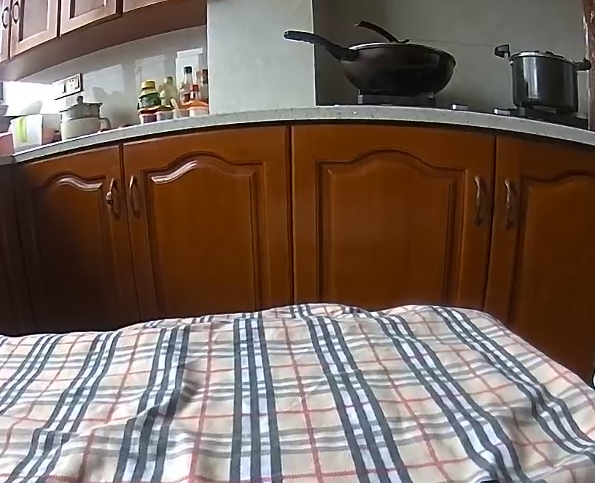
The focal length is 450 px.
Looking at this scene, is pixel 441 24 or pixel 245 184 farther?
pixel 441 24

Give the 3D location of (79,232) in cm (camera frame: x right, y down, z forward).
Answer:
(-61.3, -5.3, 119.2)

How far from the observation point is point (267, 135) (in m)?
1.027

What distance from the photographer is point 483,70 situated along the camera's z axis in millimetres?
1381

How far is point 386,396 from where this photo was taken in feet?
1.104

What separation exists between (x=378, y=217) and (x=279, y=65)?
597mm

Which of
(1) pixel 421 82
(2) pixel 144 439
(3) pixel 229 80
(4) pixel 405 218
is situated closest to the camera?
(2) pixel 144 439

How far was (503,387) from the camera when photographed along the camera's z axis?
0.335 metres

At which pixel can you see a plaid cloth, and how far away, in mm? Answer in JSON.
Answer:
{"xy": [273, 478], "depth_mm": 243}

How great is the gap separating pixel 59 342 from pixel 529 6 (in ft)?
5.489

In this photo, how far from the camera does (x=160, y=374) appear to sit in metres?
0.376

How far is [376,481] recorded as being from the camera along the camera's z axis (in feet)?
0.783

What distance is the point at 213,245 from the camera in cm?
110.5

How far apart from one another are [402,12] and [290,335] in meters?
1.364

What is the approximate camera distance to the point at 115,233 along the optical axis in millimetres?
1165

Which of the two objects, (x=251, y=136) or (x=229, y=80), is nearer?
(x=251, y=136)

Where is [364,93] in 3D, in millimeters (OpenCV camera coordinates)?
(178, -404, 1171)

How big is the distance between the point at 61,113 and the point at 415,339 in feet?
5.407
